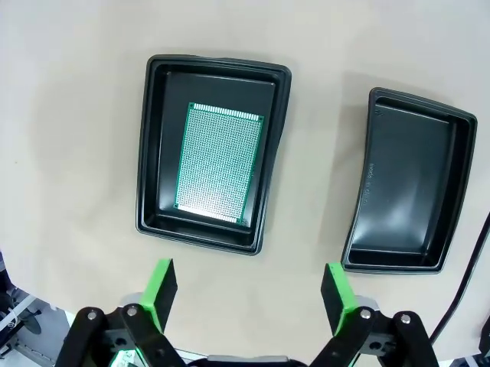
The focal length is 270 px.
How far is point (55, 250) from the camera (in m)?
0.354
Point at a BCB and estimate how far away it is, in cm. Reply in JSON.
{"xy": [218, 164], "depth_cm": 28.8}
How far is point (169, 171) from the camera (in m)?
0.296
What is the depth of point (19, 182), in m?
0.332
